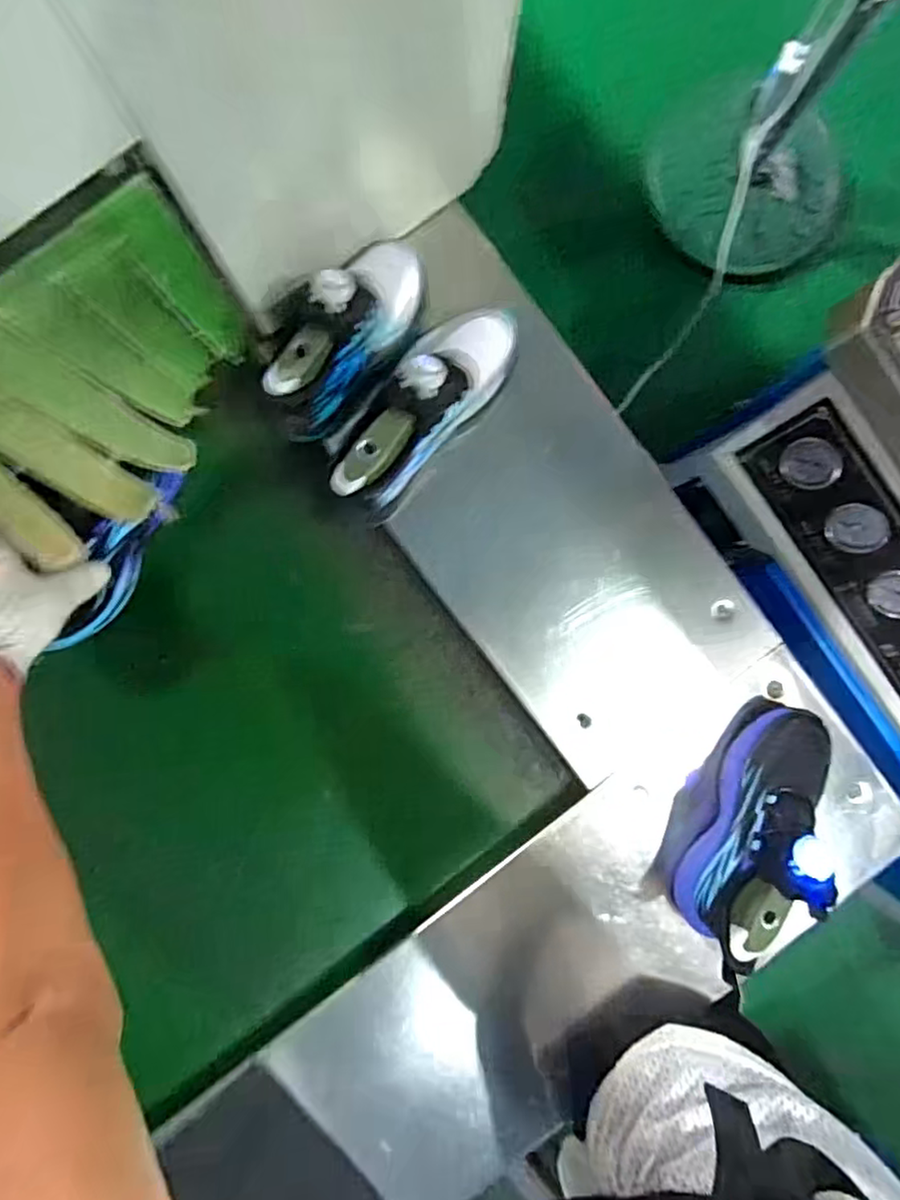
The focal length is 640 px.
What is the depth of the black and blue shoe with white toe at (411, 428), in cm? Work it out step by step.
Edges: (506, 312), (341, 499)
Actual span ≈ 21.4 cm
Span in the image = √((506 - 341)² + (499 - 312)²) = 249 px
Distance from the camera = focal length × actual span / span in the image = 640 × 21.4 / 249 = 55.0 cm
